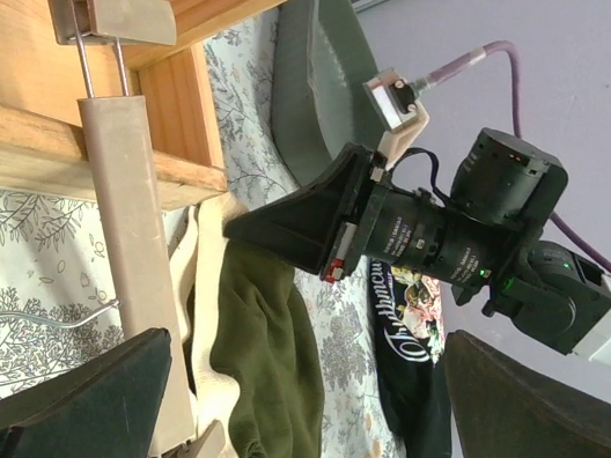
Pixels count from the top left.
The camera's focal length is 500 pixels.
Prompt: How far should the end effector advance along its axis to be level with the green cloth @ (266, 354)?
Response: About 0.119 meters.

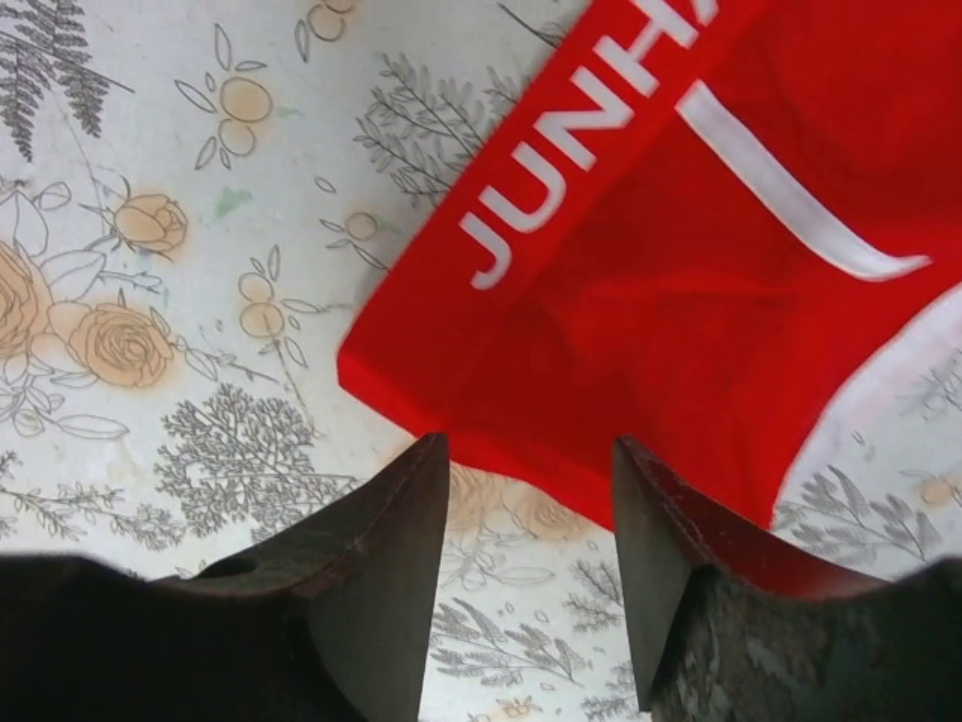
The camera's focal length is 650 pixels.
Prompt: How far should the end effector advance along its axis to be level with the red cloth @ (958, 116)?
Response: About 0.068 meters.

